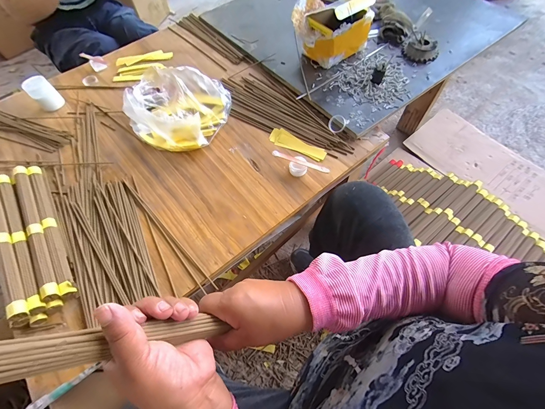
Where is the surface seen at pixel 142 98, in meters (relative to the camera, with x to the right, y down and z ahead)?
(-0.303, -0.246, 0.609)

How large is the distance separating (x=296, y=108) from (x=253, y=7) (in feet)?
1.629

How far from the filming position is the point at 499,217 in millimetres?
760

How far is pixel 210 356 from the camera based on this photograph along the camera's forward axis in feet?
0.783

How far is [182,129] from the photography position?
0.534 m

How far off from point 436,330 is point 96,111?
0.813 meters

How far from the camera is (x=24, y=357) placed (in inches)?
6.84

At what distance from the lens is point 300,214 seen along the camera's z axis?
0.535 m

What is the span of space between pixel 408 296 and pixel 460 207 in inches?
28.36

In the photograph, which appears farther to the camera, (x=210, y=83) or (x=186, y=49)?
(x=186, y=49)

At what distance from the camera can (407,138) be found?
1.113 m

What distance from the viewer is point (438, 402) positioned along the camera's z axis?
185 millimetres

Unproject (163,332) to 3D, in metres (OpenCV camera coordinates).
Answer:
(-0.094, 0.110, 0.225)

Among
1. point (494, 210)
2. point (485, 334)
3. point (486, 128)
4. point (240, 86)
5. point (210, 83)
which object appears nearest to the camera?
point (485, 334)

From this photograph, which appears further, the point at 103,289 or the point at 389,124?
the point at 389,124

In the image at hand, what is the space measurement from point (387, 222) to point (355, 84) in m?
0.364

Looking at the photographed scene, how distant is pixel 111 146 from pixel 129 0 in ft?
4.346

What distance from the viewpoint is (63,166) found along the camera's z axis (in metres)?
0.580

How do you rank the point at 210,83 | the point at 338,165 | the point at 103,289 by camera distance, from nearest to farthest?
1. the point at 103,289
2. the point at 338,165
3. the point at 210,83

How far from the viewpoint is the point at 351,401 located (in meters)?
0.233

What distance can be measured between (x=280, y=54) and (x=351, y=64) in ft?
0.642

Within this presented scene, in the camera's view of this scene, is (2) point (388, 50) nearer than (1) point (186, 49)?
Yes

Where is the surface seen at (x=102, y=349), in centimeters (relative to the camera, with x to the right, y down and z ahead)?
(-12.8, 10.9, 19.7)
